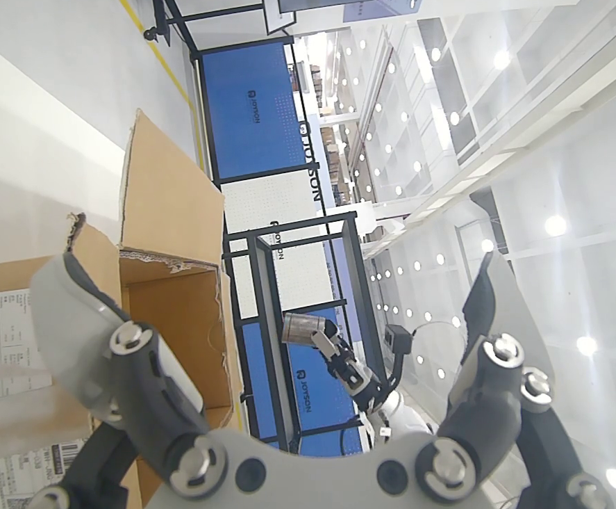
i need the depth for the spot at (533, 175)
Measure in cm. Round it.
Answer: 425 centimetres or so.
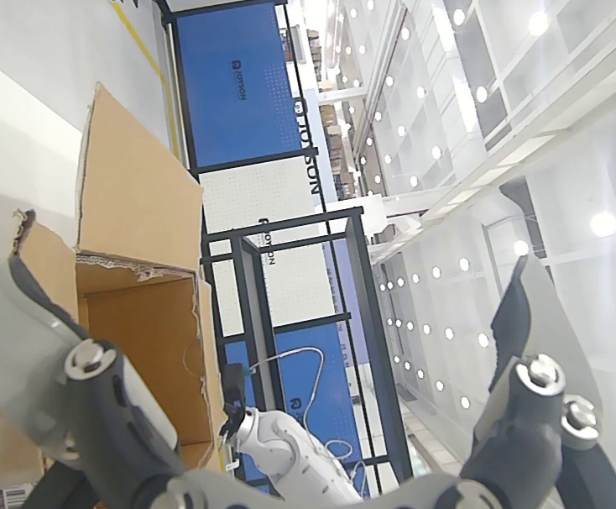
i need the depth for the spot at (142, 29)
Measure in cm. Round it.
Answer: 298 centimetres or so.
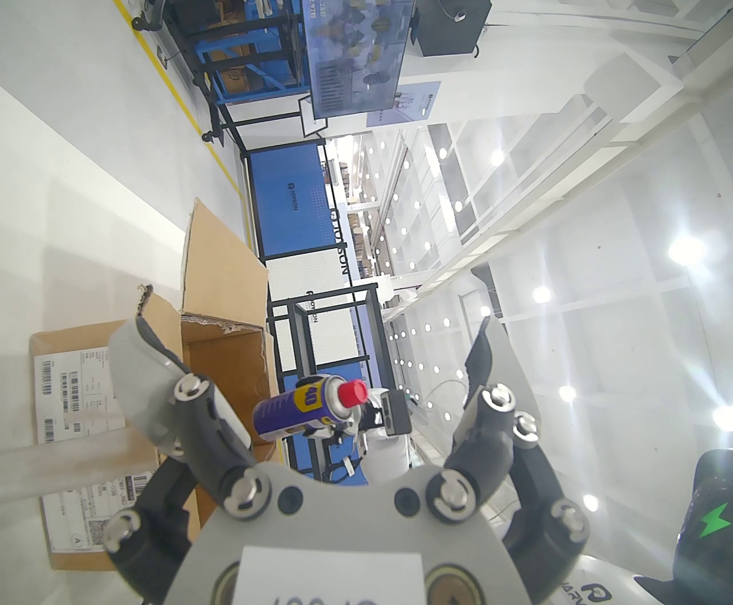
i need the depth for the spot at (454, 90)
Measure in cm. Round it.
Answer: 332 centimetres or so.
